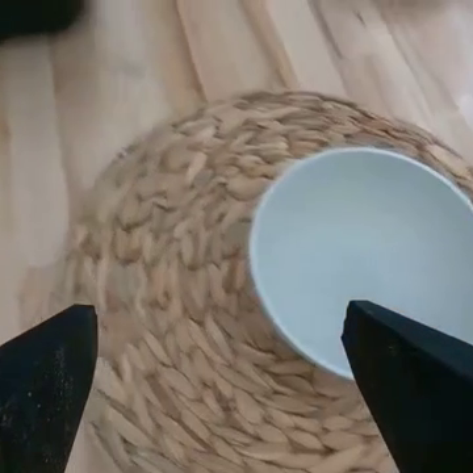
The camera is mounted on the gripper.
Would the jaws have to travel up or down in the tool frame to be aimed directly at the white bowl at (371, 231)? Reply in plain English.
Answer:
For pointing at the white bowl at (371, 231), the required vertical shift in gripper coordinates is down.
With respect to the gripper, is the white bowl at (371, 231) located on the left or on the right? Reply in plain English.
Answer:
For alignment with the white bowl at (371, 231), the direction of travel is right.
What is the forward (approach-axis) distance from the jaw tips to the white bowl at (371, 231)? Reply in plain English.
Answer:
The forward distance from the fingertips along the gripper's pointing direction to the white bowl at (371, 231) is 0.195 metres.
